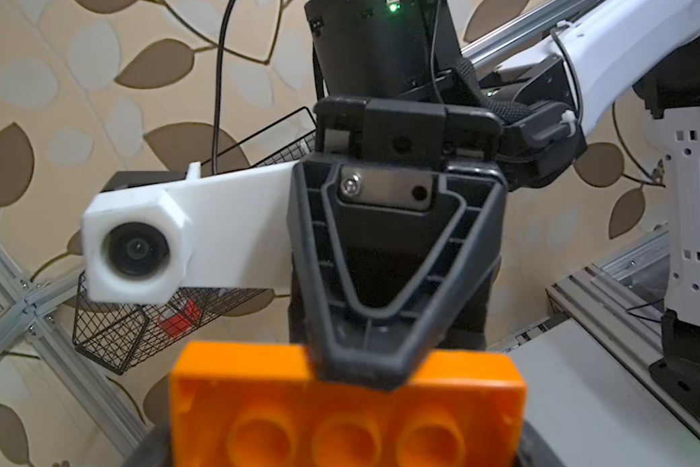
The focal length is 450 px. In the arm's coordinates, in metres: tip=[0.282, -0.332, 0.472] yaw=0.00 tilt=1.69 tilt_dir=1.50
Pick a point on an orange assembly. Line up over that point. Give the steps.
Orange assembly: pixel (298, 453)
Going straight down, the gripper lands at: (342, 442)
Offset right in the picture: about -0.003 m
Offset up in the picture: about -0.010 m
Picture right, in the arm's axes = (cos(yaw), sin(yaw)) = (cos(0.00), sin(0.00)) = (1.000, 0.000)
Picture up, in the arm's axes = (-sin(yaw), cos(yaw)) = (0.000, 1.000)
Move = offset right * picture right + offset up * picture up = -0.003 * (1.000, 0.000) + (-0.010) * (0.000, 1.000) = (-0.003, -0.010) m
Target = tip + move = (0.282, -0.332) + (-0.003, -0.010) = (0.279, -0.342) m
Length of the move = sqrt((-0.003)^2 + (-0.010)^2) = 0.010 m
Lined up before the move (within 0.02 m)? 0.010 < 0.02, so yes
